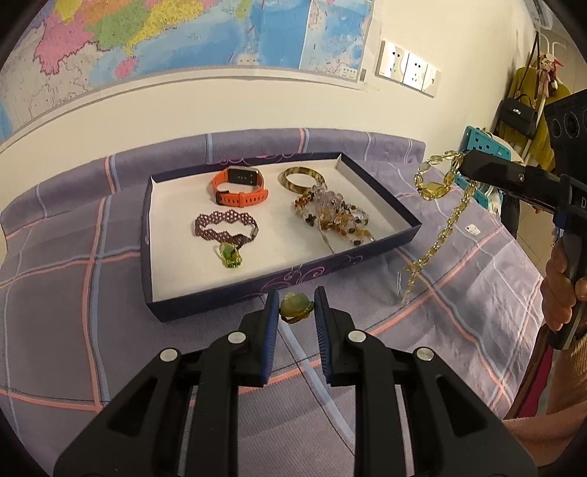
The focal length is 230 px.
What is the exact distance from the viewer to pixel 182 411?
50mm

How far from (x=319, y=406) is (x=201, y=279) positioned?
0.468ft

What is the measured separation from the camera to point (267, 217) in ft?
0.839

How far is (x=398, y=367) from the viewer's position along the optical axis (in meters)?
0.065

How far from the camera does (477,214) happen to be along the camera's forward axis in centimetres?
37.0

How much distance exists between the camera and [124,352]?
0.122m

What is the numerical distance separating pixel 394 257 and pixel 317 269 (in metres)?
0.107

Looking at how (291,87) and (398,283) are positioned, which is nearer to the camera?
(398,283)

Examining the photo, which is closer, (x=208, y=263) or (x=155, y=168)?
(x=208, y=263)

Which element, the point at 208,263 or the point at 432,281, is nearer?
the point at 208,263

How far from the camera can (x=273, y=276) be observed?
17.1 cm

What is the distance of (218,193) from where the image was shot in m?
0.247

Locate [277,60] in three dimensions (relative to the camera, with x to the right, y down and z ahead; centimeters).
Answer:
(-2.8, -28.3, 28.0)

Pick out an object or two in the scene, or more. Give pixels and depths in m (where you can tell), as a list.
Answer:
- small green stone ring [296, 307]
- orange watch band [240, 187]
- brown bangle [304, 179]
- purple beaded bracelet [223, 228]
- purple checked cloth [73, 312]
- green stone pendant [230, 254]: 0.200 m

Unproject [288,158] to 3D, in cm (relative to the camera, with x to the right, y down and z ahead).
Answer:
(-0.9, -11.6, 32.2)

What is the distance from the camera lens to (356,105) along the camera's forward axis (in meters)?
0.401

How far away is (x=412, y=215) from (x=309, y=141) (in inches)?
9.20

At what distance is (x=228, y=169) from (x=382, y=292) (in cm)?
23.7
